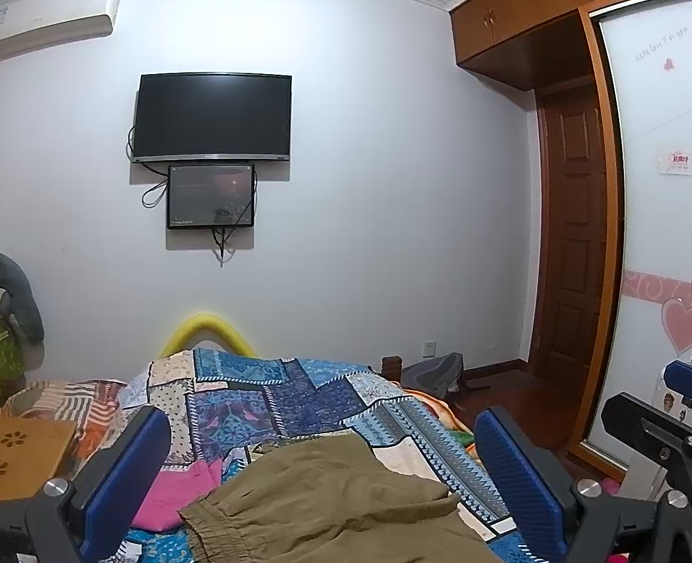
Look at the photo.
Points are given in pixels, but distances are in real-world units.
> what is distance between pixel (452, 383) and pixel (488, 284)
Tell me briefly.
The 3D distance between pixel (452, 383) and pixel (488, 284) comes to 0.77 metres.
> Compute the norm of the vector from pixel (198, 72) to pixel (57, 424). Tell me briefly.
The estimated distance from pixel (57, 424) to pixel (198, 72) is 1.56 metres.
> Can you tell how far pixel (488, 284) is from the camera? Answer in a sentence.
The distance between the camera and pixel (488, 284) comes out to 2.31 metres.
> How far into the scene is pixel (452, 383), counting from the camera? Answer in a sentence.
Relative to the camera, pixel (452, 383) sits at a depth of 1.89 metres.
> How far would I have to move to get from pixel (360, 75) to pixel (528, 196) in a straight line? Tell me briefly.
The Euclidean distance from pixel (360, 75) to pixel (528, 196) measures 1.45 metres.
> Need to know the nearer one: pixel (198, 72) or pixel (384, 429). Answer in a sentence.
Between pixel (198, 72) and pixel (384, 429), the one closer to the camera is pixel (384, 429).
> What is the depth value of pixel (57, 424)? Answer in a sentence.
Seen from the camera, pixel (57, 424) lies at a depth of 0.68 metres.
